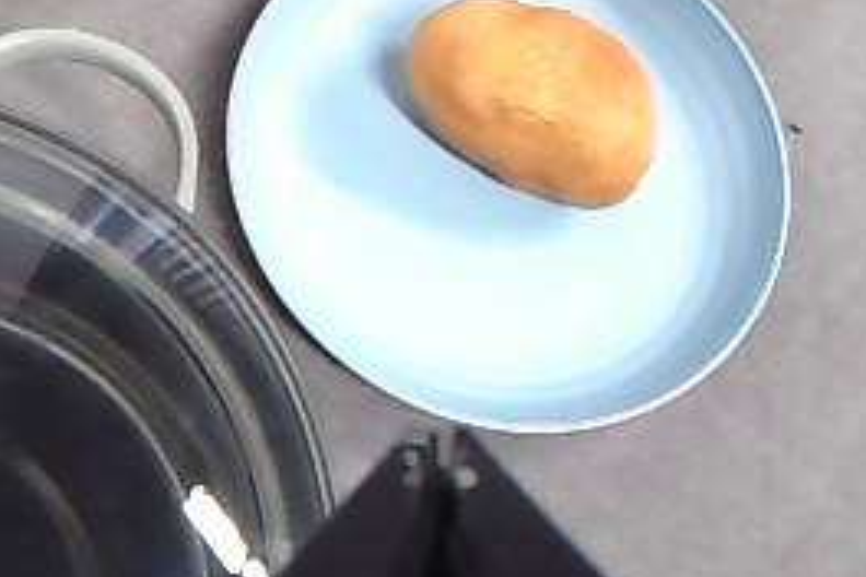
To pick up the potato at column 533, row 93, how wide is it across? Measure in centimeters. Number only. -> 6.0
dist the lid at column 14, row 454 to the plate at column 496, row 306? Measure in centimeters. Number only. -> 18.0
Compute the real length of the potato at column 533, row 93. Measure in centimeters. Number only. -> 8.7
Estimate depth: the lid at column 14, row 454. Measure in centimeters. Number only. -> 38.9
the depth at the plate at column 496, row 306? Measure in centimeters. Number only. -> 51.0
